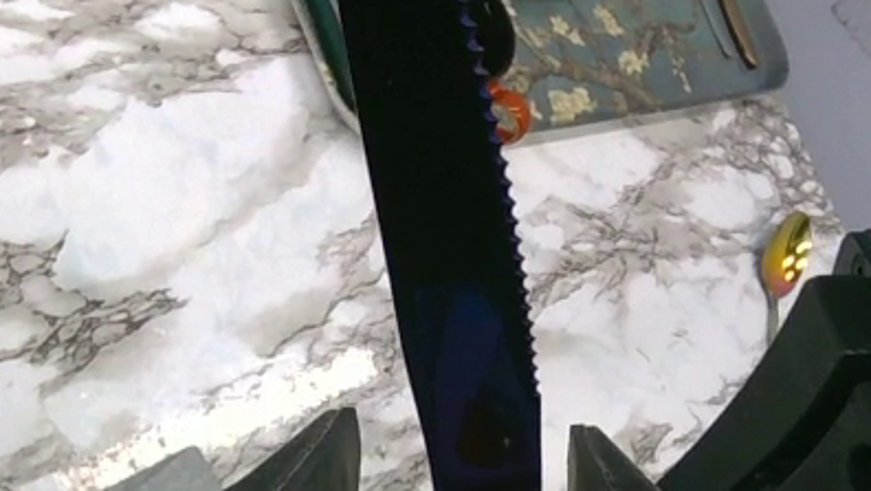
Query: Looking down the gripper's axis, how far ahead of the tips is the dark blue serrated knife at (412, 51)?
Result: The dark blue serrated knife at (412, 51) is 0.012 m ahead.
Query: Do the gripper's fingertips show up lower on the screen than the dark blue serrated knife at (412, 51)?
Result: Yes.
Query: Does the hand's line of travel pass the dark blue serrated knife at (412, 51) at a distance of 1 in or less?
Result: No.
